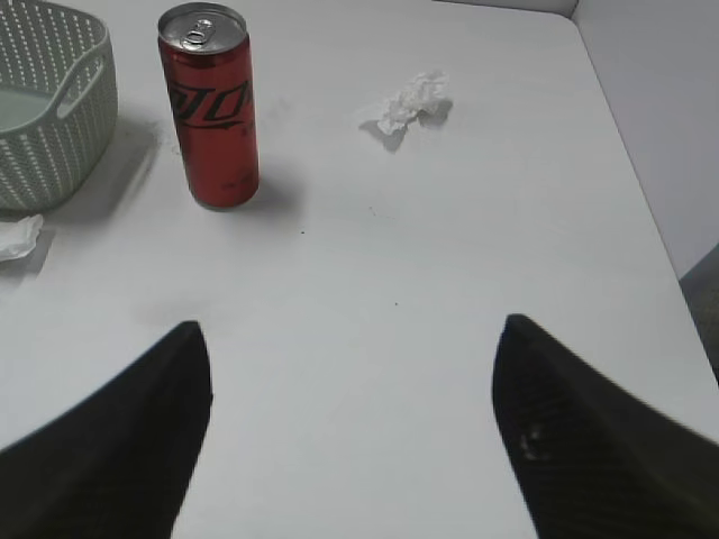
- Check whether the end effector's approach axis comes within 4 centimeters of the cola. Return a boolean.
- false
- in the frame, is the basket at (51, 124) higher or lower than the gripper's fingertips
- higher
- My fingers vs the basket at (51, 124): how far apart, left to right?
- left by 19.7 centimeters
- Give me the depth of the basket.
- around 36.9 centimeters
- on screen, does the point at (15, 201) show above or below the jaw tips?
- above
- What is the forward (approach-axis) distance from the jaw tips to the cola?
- around 27.2 centimeters
